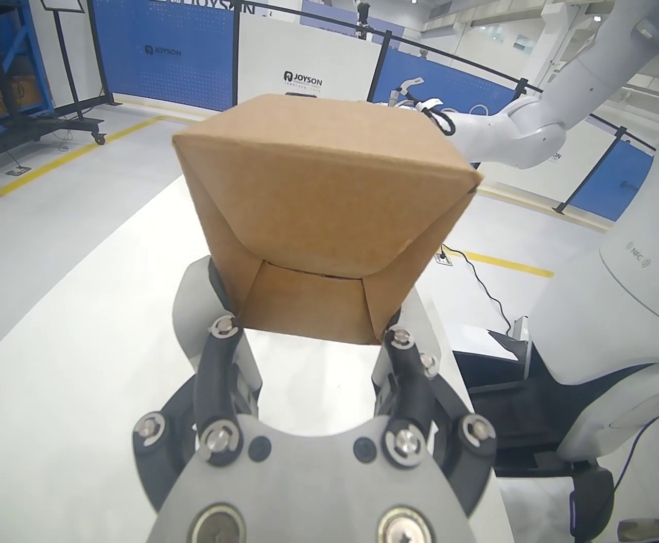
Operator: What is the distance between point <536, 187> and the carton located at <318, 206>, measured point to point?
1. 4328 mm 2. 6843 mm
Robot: 1
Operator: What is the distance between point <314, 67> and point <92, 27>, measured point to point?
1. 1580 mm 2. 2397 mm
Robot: 2
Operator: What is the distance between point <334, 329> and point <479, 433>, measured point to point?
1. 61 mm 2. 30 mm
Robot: 1
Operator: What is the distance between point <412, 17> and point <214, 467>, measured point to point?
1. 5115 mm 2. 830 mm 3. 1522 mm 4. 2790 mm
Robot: 1
